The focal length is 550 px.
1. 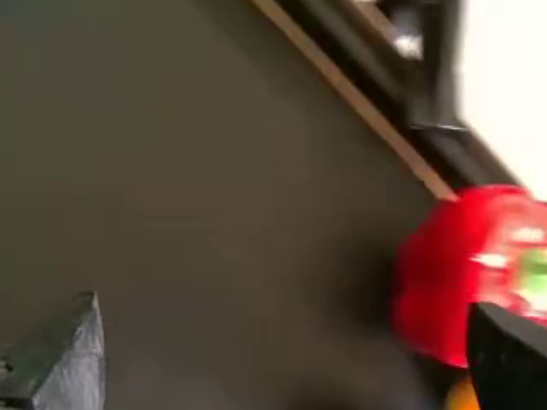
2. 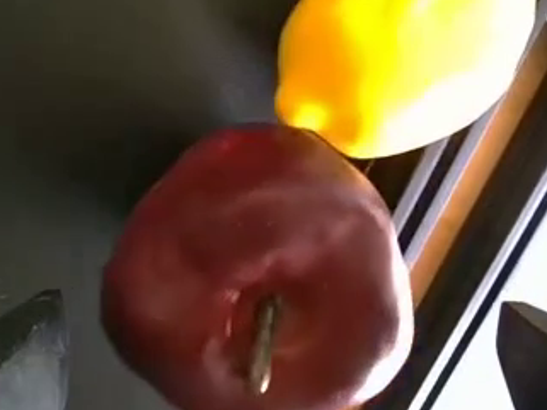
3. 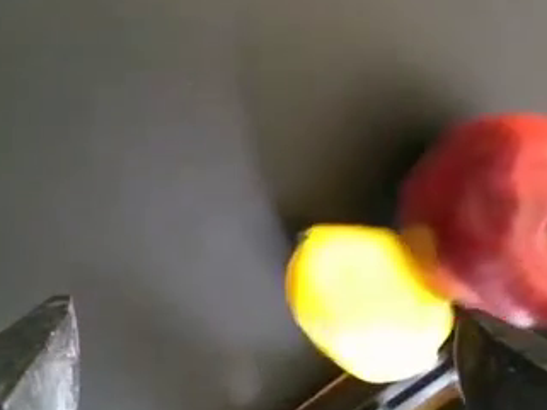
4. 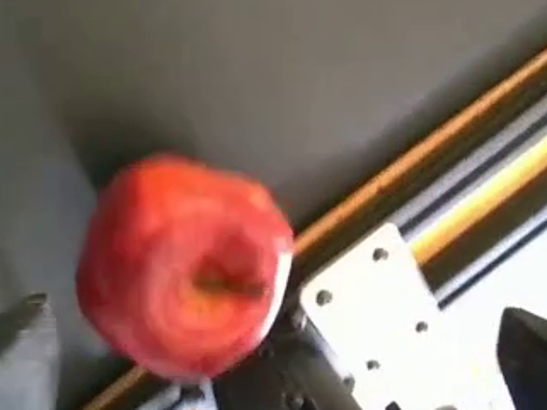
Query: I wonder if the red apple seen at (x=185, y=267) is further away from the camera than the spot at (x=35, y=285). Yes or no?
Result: No
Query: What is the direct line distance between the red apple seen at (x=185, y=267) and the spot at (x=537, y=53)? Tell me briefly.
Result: About 200 mm.
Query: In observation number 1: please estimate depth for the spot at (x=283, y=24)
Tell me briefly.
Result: About 268 mm.
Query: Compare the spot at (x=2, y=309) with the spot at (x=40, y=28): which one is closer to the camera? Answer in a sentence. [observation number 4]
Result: The spot at (x=40, y=28) is closer to the camera.
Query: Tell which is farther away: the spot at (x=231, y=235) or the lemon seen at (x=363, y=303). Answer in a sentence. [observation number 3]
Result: The farther one is the spot at (x=231, y=235).
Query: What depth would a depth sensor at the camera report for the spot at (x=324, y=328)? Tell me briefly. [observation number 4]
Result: Approximately 263 mm.
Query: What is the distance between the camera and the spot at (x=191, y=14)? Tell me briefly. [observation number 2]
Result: Roughly 160 mm from the viewpoint.
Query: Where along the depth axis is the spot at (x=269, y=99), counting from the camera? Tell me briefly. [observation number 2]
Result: Estimated at 178 mm.
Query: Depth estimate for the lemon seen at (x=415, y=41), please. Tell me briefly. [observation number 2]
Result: 130 mm from the camera.
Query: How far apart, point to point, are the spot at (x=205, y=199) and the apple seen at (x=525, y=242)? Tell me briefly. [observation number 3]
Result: About 115 mm apart.
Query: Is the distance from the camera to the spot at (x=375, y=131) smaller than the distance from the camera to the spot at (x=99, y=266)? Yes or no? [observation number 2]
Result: Yes
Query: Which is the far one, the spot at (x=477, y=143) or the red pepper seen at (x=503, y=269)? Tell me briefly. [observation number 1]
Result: the spot at (x=477, y=143)
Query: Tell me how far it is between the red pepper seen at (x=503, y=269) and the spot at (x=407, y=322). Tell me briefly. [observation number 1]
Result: Best guess: 48 mm.
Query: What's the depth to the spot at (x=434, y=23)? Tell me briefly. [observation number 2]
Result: Estimated at 130 mm.
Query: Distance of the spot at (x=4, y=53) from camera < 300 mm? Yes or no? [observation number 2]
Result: Yes
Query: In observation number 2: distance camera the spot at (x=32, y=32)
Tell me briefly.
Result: 145 mm, roughly.
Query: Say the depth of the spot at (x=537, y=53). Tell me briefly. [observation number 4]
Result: Roughly 267 mm.
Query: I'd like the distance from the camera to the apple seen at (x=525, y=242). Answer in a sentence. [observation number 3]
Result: I'd estimate 174 mm.
